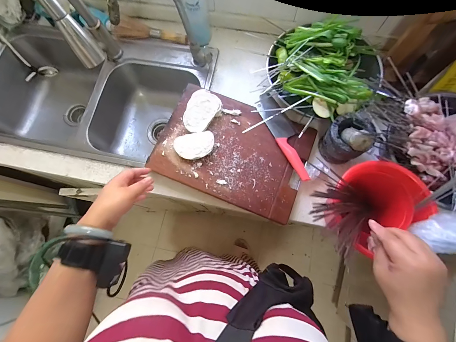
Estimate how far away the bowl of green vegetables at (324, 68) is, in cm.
59.2
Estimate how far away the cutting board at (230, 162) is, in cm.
60.8
